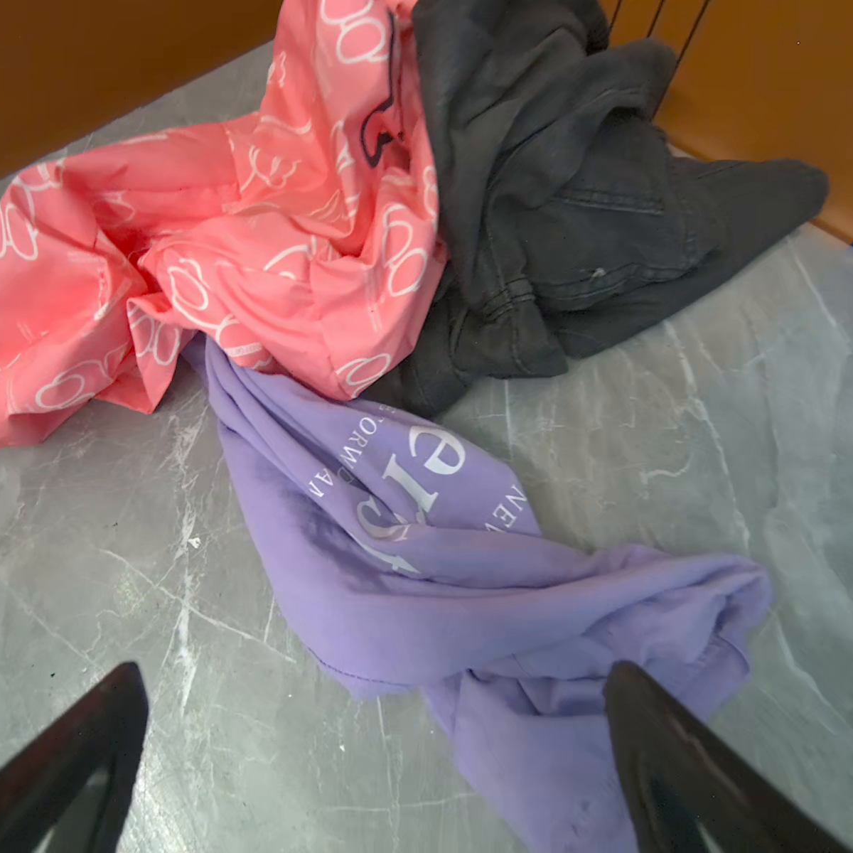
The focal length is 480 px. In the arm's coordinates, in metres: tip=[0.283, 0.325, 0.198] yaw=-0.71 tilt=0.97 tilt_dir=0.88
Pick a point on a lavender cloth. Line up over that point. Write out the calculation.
Lavender cloth: pixel (426, 591)
Spot straight below the gripper: (381, 689)
Gap right in the picture ≈ 0.022 m
Gap up in the picture ≈ 0.036 m
Picture right, in the arm's axes = (cos(yaw), sin(yaw)) = (cos(-0.71), sin(-0.71)) = (0.758, -0.652)
Picture up, in the arm's axes = (-sin(yaw), cos(yaw)) = (0.652, 0.758)
Move = gap right · picture right + gap up · picture up = 0.022 · (0.758, -0.652) + 0.036 · (0.652, 0.758) = (0.040, 0.013) m
Goal = tip + move = (0.283, 0.325) + (0.040, 0.013) = (0.323, 0.338) m
Distance to move = √(0.040² + 0.013²) = 0.042 m
Lined up before moving (within 0.02 m)? 0.042 ≥ 0.02, so no
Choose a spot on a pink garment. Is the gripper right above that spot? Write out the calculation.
Pink garment: pixel (256, 229)
Spot straight below the gripper: (381, 689)
Gap right in the picture ≈ -0.053 m
Gap up in the picture ≈ 0.172 m
Picture right, in the arm's axes = (cos(yaw), sin(yaw)) = (cos(-0.71), sin(-0.71)) = (0.758, -0.652)
Picture up, in the arm's axes = (-sin(yaw), cos(yaw)) = (0.652, 0.758)
Move = gap right · picture right + gap up · picture up = -0.053 · (0.758, -0.652) + 0.172 · (0.652, 0.758) = (0.072, 0.165) m
Goal = tip + move = (0.283, 0.325) + (0.072, 0.165) = (0.355, 0.490) m
Distance to move = √(0.072² + 0.165²) = 0.180 m
Lined up (within 0.02 m)? 0.180 ≥ 0.02, so no
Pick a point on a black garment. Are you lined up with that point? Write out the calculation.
Black garment: pixel (592, 229)
Spot straight below the gripper: (381, 689)
Gap right in the picture ≈ 0.133 m
Gap up in the picture ≈ 0.229 m
Picture right, in the arm's axes = (cos(yaw), sin(yaw)) = (cos(-0.71), sin(-0.71)) = (0.758, -0.652)
Picture up, in the arm's axes = (-sin(yaw), cos(yaw)) = (0.652, 0.758)
Move = gap right · picture right + gap up · picture up = 0.133 · (0.758, -0.652) + 0.229 · (0.652, 0.758) = (0.250, 0.087) m
Goal = tip + move = (0.283, 0.325) + (0.250, 0.087) = (0.533, 0.412) m
Distance to move = √(0.250² + 0.087²) = 0.265 m
Lined up (within 0.02 m)? 0.265 ≥ 0.02, so no
